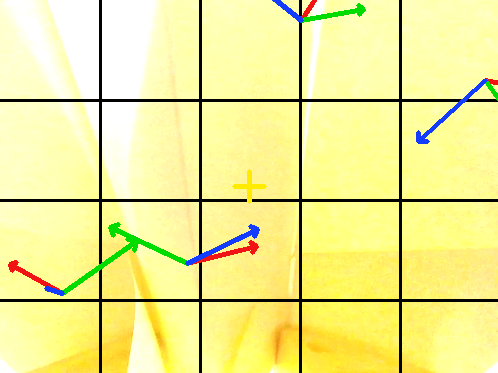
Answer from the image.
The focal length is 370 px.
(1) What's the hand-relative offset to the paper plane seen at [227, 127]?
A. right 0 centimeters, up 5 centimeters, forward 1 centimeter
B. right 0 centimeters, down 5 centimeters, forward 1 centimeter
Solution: A. right 0 centimeters, up 5 centimeters, forward 1 centimeter
